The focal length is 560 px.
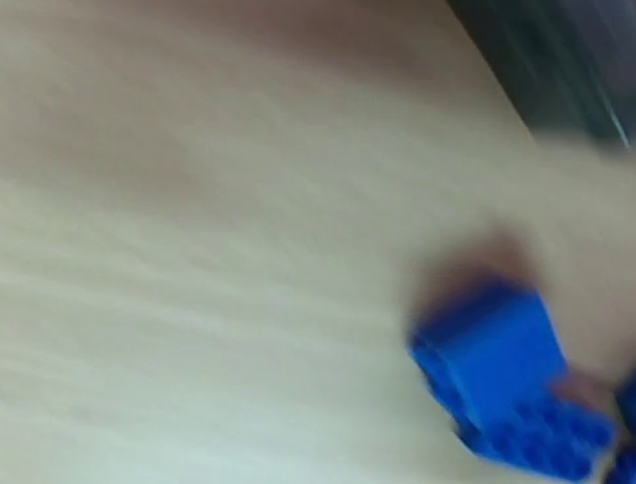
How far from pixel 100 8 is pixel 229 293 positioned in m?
0.106

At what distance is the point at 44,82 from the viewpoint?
15.9 cm

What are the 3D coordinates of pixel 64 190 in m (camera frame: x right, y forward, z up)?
(-0.082, 0.165, 0.018)

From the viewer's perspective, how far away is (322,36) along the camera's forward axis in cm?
17.6

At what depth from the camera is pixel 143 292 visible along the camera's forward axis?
175 mm

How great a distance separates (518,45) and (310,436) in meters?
0.150

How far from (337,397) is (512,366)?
0.206 ft

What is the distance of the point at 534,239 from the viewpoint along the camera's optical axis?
201 millimetres

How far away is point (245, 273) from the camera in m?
0.181

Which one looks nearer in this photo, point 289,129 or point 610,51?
point 610,51

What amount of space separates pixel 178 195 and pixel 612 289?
0.582 ft

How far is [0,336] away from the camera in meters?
0.166

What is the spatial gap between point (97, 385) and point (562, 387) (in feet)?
0.605

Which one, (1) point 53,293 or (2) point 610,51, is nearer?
(2) point 610,51

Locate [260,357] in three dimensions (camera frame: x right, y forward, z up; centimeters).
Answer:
(-2.0, 18.6, -3.9)

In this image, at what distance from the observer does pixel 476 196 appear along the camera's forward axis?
0.194 metres

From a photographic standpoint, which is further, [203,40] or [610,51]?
[203,40]

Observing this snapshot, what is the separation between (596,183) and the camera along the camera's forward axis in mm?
204

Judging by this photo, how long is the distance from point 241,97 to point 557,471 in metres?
0.183

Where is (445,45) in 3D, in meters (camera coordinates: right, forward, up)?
(0.044, 0.184, 0.070)

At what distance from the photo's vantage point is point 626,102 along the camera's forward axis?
13.6 cm
